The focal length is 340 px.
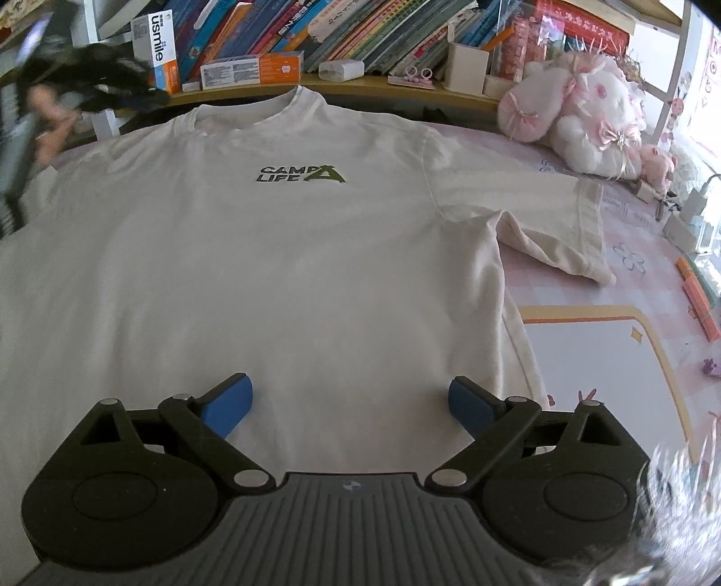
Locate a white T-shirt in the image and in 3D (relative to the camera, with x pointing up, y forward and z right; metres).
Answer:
(271, 252), at (0.030, 0.212, -0.051)

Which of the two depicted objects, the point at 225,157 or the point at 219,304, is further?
the point at 225,157

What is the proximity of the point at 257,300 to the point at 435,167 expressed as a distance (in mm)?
219

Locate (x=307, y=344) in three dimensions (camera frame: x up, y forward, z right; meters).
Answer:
(-0.023, 0.169, -0.022)

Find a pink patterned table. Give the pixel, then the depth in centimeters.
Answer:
[630,252], 24.4 centimeters

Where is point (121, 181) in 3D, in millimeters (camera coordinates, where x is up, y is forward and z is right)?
(125, 282, -244)

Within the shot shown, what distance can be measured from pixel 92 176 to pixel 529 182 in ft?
1.649

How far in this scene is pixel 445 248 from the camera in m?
0.215

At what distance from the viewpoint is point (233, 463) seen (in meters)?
0.060

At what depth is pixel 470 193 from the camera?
0.276 meters

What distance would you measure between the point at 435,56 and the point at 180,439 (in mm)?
534

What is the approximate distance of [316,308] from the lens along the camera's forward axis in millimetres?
184

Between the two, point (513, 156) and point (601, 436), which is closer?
point (601, 436)

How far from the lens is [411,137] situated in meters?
0.339

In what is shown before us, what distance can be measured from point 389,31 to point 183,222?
0.399 meters

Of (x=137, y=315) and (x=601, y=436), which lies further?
(x=137, y=315)

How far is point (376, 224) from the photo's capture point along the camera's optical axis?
9.24 inches

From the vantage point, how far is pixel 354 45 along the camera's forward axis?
1.274ft

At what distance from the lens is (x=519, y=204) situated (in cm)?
27.1
